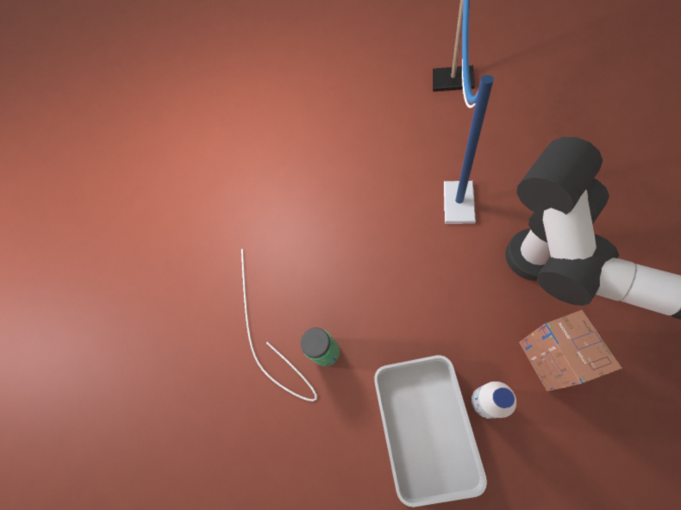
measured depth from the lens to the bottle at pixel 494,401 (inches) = 22.4
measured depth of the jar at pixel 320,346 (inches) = 26.6
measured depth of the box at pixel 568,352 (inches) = 22.2
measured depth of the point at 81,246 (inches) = 40.4
